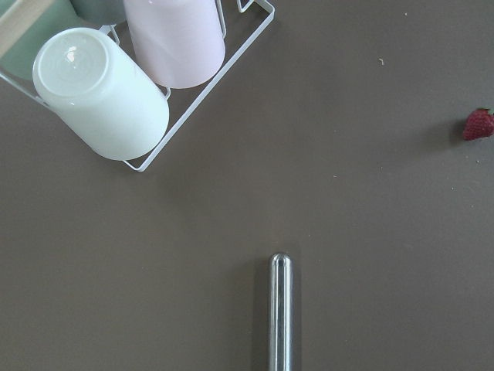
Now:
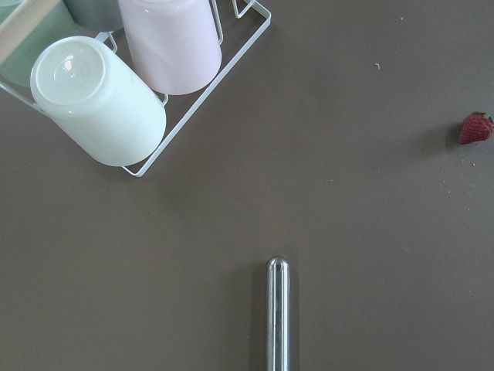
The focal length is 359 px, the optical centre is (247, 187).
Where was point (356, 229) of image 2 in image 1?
[358, 225]
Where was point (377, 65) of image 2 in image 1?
[381, 60]
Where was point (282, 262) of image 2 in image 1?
[285, 258]
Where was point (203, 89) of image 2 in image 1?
[206, 83]
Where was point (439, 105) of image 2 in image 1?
[443, 101]
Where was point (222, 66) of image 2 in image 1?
[226, 60]
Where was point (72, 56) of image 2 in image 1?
[75, 48]
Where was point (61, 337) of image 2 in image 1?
[62, 331]
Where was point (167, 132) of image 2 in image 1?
[169, 126]
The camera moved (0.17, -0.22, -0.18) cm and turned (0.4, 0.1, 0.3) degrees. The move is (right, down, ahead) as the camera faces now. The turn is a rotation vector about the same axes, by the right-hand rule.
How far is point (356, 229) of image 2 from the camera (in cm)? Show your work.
In image 1: (358, 225)
Lens distortion: small
Corrected for the turn = (358, 225) rotated by (-0.4, -0.1, -0.3) degrees = (358, 227)
Shift in x = 358 - 356 = 2 px, too small to triangulate
Estimated depth ≈ 37.7 cm
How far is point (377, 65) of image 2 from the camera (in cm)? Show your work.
In image 1: (381, 60)
Lens distortion: small
Corrected for the turn = (381, 60) rotated by (-0.4, -0.1, -0.3) degrees = (379, 62)
Shift in y = 62 - 65 = -3 px, too small to triangulate
Estimated depth ≈ 39.6 cm
